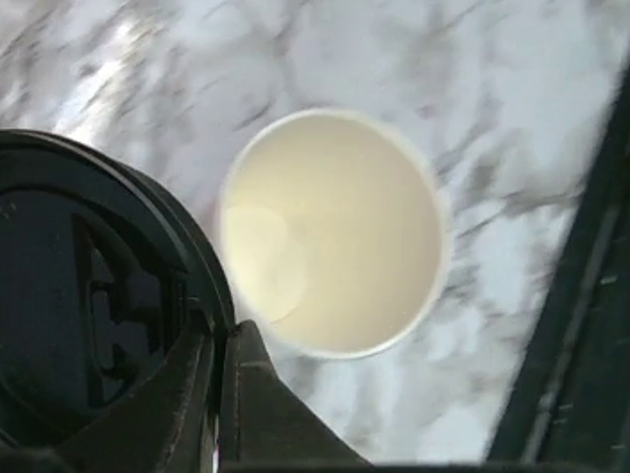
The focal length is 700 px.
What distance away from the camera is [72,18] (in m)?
0.332

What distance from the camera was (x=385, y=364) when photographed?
1.202 ft

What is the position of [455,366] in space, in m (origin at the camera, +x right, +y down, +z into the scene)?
(0.074, 0.070, 0.381)

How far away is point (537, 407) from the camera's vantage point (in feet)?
1.318

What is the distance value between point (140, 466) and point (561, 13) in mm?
440

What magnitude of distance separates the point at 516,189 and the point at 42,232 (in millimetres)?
316

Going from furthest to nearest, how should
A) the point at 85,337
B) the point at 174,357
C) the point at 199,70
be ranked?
the point at 199,70 > the point at 85,337 > the point at 174,357

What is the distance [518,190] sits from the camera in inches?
16.31

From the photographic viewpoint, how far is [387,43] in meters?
0.396

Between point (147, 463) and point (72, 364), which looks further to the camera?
point (72, 364)

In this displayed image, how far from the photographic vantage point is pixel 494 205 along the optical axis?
0.406m

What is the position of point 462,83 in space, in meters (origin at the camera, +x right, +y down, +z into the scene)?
(0.084, -0.087, 0.411)

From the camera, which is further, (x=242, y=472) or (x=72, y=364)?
(x=72, y=364)

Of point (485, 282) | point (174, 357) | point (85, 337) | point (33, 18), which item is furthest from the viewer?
point (485, 282)

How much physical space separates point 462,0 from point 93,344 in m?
0.336

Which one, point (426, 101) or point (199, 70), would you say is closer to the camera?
point (199, 70)

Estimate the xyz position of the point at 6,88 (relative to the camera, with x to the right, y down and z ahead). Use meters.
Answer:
(-0.143, -0.069, 0.315)

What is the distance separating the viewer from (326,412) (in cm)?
35.0

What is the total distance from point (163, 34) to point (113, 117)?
5.1 cm

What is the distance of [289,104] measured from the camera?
0.368 m

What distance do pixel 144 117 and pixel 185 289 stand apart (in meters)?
0.213

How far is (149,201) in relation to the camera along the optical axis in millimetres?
140

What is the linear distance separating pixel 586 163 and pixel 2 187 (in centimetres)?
36.9
